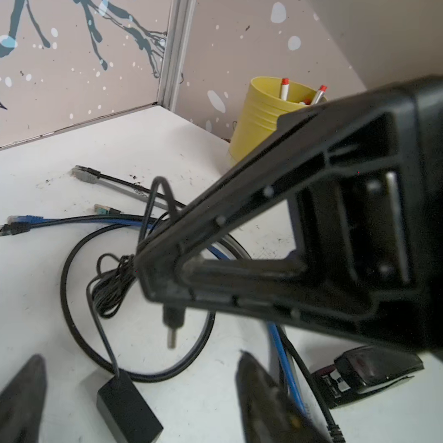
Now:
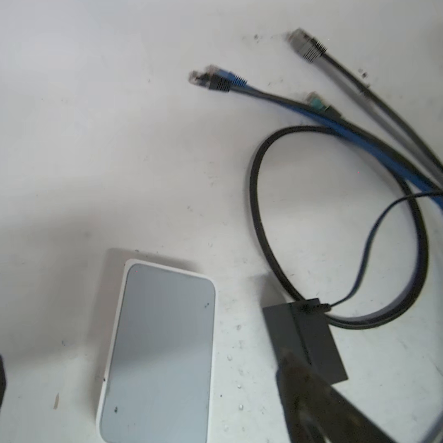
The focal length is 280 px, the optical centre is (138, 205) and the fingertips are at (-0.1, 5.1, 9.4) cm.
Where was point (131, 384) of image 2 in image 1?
out of view
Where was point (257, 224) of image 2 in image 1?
[73, 329]
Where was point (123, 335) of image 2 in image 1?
out of view
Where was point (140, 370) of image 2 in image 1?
out of view
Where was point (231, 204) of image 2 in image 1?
[50, 323]
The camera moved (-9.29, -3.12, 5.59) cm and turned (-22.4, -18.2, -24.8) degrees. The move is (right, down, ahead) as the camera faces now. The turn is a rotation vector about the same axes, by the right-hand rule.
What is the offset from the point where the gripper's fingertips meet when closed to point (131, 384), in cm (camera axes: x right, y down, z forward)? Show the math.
Match in image 1: out of view, so can't triangulate
Depth by eye ≈ 17.4 cm
Right of the camera ≈ -0.5 cm
Down from the camera ≈ 10.5 cm
From the fingertips = (right, down, depth) − fingertips = (-0.5, 10.5, 17.4) − (-0.1, 5.1, 9.4) = (-0.4, 5.4, 8.0) cm
Between the fingers? no
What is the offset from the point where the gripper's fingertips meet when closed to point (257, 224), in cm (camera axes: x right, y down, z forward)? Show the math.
Match in image 1: (73, 329)
Lens distortion: small
Corrected for the turn = (73, 329) rotated by (22.4, 18.2, 24.8) degrees = (144, 197)
Shift in x = 144 − 257 = -113 px
Pixels from centre = 144 − 138 = 6 px
Depth = (focal length × move right − pixels from centre × move ahead) ÷ shift = (280 × (-9.29) − 6 × 5.59) ÷ (-113) = (-2601.2 − 33.54) ÷ (-113) = -2634.74 ÷ (-113) = 23.3 cm
Right of the camera = (x − centre x) × depth ÷ focal length = (257 − 138) × 23.3 ÷ 280 = 9.9 cm
Down from the camera = (y − centre y) × depth ÷ focal length = (224 − 205) × 23.3 ÷ 280 = 1.6 cm
From the fingertips = (right, down, depth) − fingertips = (9.9, 1.6, 23.3) − (-0.1, 5.1, 9.4) = (10.0, -3.5, 13.9) cm
Between the fingers? no
